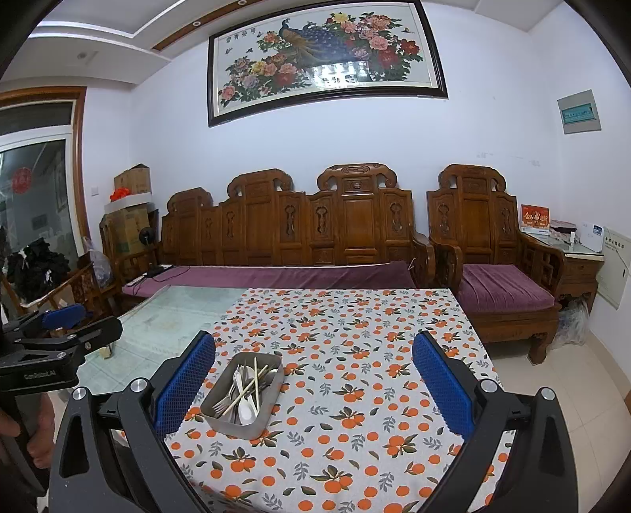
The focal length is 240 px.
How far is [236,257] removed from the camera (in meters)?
1.778

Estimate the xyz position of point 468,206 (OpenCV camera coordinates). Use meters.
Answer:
(1.006, -0.337, 1.358)

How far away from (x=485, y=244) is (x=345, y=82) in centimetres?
144.8

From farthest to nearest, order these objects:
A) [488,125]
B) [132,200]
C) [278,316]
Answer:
[132,200], [488,125], [278,316]

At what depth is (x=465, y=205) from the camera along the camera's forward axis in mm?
1362

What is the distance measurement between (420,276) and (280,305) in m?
0.688

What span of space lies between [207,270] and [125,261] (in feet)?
2.528

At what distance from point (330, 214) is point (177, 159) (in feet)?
4.895

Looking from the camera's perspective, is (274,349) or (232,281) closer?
(274,349)

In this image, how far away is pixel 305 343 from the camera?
64.8 cm

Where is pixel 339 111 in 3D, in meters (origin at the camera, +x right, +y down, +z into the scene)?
(0.167, -0.989, 1.456)

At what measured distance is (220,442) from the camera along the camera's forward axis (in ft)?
1.106

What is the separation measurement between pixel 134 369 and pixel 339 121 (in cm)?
172.5

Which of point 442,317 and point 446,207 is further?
point 446,207

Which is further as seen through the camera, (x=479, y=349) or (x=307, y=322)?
(x=307, y=322)

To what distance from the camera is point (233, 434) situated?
348 mm

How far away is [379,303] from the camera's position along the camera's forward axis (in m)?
0.827

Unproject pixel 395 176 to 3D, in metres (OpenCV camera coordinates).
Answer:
(0.517, -0.521, 1.460)

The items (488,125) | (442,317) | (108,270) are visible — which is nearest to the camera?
(442,317)

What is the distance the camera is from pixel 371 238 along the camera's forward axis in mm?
1536

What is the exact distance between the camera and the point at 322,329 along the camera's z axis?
0.710 m

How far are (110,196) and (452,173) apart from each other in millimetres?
2881

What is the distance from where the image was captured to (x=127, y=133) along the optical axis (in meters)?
1.867
